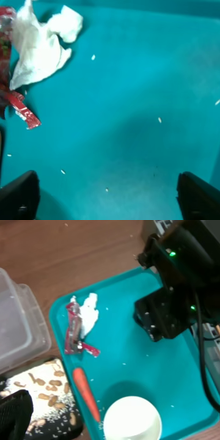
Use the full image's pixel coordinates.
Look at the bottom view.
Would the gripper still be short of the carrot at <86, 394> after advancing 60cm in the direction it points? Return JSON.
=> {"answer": false}
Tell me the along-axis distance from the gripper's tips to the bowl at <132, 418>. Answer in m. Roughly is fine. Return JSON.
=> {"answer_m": 0.22}
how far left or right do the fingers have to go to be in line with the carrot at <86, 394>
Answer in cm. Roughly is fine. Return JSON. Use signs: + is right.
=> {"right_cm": -9}
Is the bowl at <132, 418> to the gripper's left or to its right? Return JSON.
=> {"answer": "right"}
